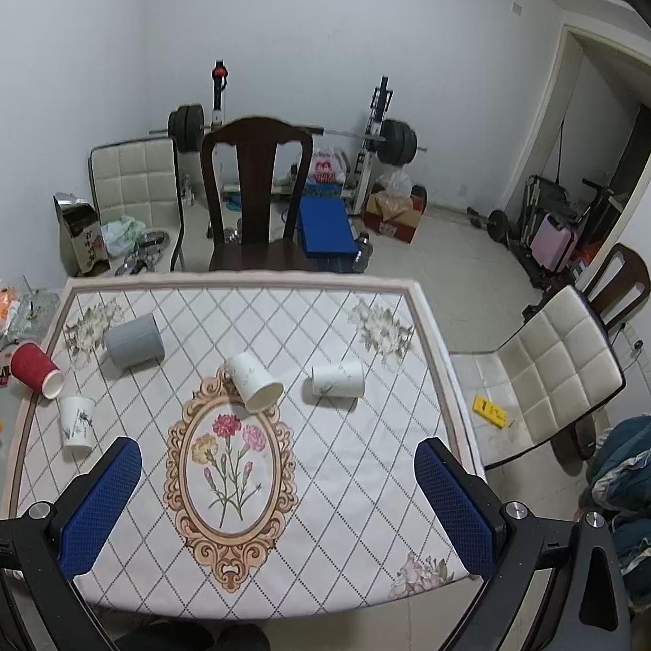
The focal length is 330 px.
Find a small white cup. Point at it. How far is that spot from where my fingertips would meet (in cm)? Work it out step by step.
Where the fingertips would meet: at (280, 436), depth: about 12.9 cm
Small white cup: at (258, 389), depth: about 51.9 cm
Forward = object depth - fingertip depth = 51.9 - 12.9 = 39.0 cm
Right of the fingertips: about -3.1 cm
Down from the fingertips: about 3.1 cm
Distance = sqrt(forward^2 + right^2 + down^2) = sqrt(39.0^2 + (-3.1)^2 + 3.1^2) = 39.2 cm
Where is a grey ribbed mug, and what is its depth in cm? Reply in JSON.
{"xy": [132, 343], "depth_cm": 55.0}
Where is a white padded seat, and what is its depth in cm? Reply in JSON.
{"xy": [543, 382], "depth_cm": 83.1}
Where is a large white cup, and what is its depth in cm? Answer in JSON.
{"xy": [75, 408], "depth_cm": 47.4}
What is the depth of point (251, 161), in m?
1.100
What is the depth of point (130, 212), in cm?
130.3
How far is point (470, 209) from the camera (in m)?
2.469
